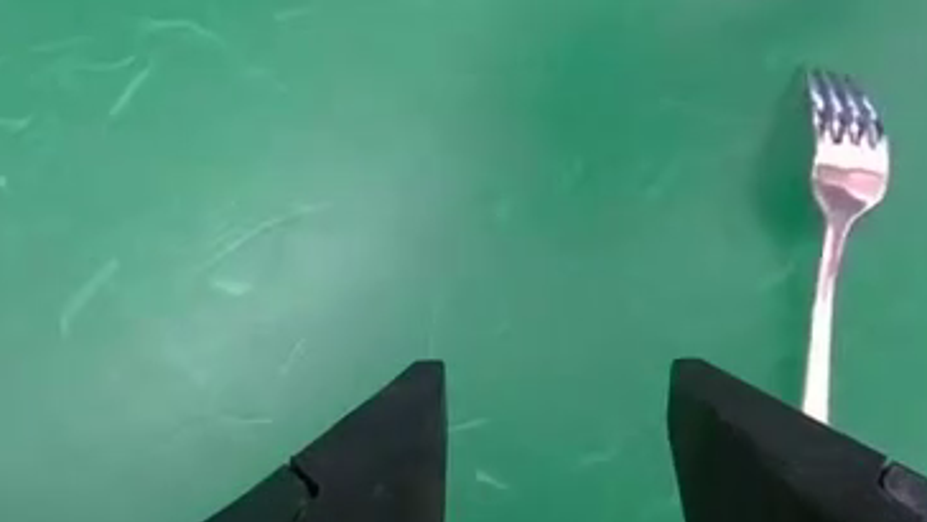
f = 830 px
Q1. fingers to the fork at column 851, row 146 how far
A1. around 0.220 meters

